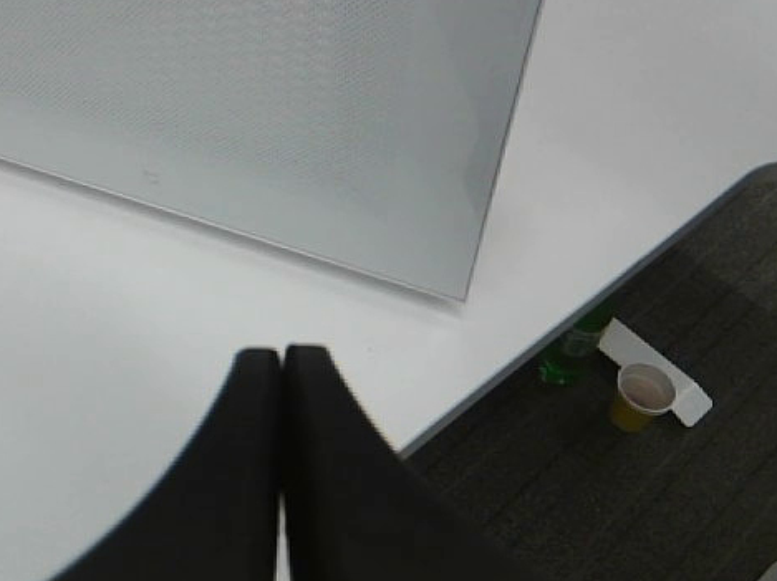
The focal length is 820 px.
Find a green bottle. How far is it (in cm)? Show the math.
Location: (567, 356)
Opposite edges: (542, 381), (608, 324)
Size in the image = sqrt((608 - 542)**2 + (381 - 324)**2) = 87 px
Real size ~ 13.4 cm
Distance from the camera = focal length * real size / size in the image = 820 * 13.4 / 87 = 126.3 cm
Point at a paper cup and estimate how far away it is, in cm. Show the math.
Location: (643, 386)
Opposite edges: (636, 431), (651, 365)
Size in the image = sqrt((651 - 636)**2 + (431 - 365)**2) = 68 px
Real size ~ 9.5 cm
Distance from the camera = focal length * real size / size in the image = 820 * 9.5 / 68 = 114.6 cm
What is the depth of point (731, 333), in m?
1.267
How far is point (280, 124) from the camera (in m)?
0.356
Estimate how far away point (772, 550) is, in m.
1.051
